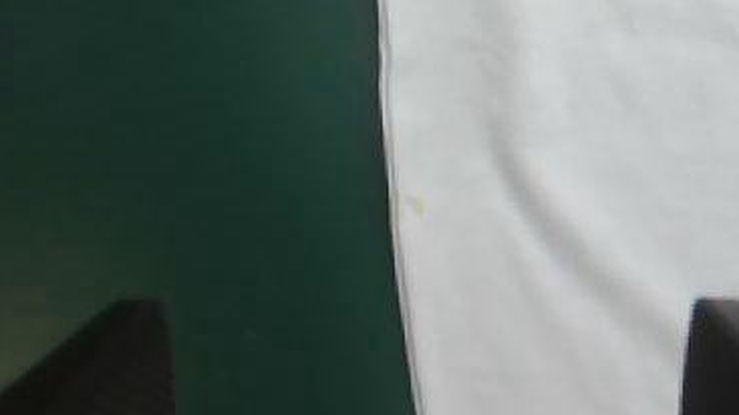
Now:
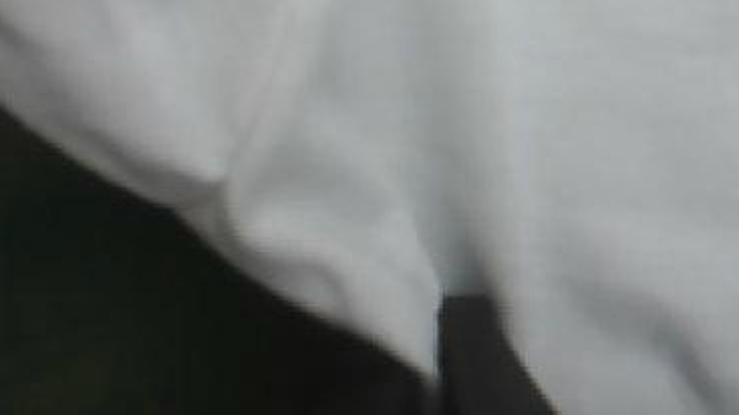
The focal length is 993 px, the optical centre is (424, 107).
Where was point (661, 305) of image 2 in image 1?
out of view
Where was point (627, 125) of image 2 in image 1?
out of view
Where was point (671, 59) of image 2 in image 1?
out of view
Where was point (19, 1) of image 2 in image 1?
out of view
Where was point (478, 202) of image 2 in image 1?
out of view
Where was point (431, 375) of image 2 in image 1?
on the gripper
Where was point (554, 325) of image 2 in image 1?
out of view
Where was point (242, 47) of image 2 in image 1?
out of view
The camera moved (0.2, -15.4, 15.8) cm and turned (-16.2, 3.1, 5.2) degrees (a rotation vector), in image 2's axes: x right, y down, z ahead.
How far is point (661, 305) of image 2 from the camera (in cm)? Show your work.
In image 1: out of view, so can't triangulate
Estimated depth ≈ 12.2 cm
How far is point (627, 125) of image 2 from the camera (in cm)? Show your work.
In image 1: out of view, so can't triangulate
Estimated depth ≈ 11.9 cm
